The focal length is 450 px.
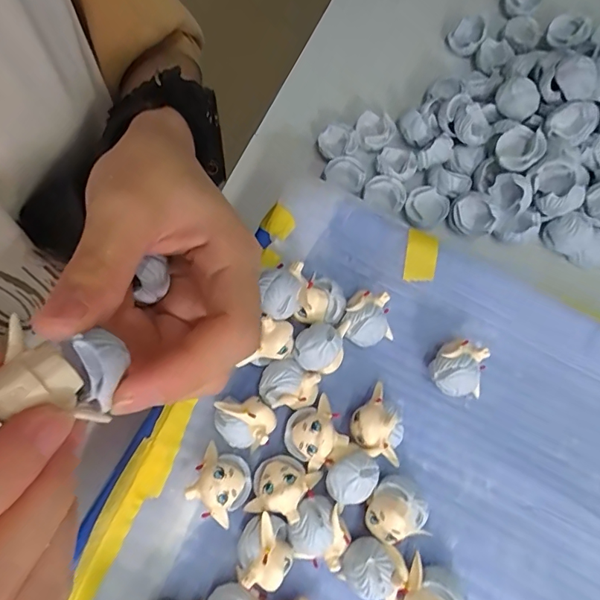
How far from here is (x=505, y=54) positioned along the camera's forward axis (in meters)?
0.29

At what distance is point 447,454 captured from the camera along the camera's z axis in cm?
22.1

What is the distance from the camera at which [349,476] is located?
0.20 metres

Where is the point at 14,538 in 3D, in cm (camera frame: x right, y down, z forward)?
(-6.6, 5.5, 10.4)

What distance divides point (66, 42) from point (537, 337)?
276 mm

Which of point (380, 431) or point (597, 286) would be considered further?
point (597, 286)

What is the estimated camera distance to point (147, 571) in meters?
0.20

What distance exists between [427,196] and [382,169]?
31 mm

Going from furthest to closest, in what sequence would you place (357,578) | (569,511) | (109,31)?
1. (109,31)
2. (569,511)
3. (357,578)

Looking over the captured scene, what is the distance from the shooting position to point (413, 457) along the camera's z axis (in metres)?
0.22

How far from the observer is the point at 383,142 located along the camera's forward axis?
0.27 metres

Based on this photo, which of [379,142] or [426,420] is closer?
[426,420]

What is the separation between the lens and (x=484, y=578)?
0.20m

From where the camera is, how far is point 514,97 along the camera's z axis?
25.9cm

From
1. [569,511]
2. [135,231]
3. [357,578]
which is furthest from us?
[569,511]

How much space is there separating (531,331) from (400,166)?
11.9 centimetres

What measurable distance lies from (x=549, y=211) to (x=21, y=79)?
0.27 meters

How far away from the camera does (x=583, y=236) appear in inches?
9.87

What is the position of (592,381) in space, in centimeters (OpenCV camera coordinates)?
(14.8, 4.1, 22.8)

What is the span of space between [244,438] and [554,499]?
0.15 m

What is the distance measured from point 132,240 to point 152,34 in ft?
0.60

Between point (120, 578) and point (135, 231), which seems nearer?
point (135, 231)

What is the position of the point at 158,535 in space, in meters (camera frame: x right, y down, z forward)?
(-0.065, 0.109, 0.207)
